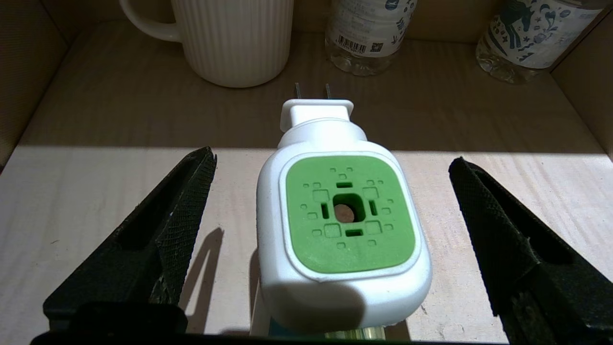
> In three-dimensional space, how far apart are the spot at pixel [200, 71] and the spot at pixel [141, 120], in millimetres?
63 mm
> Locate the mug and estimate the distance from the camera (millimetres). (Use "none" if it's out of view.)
[234, 38], 231 mm
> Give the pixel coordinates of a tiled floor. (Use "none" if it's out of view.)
none
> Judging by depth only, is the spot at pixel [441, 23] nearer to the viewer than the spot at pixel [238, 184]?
no
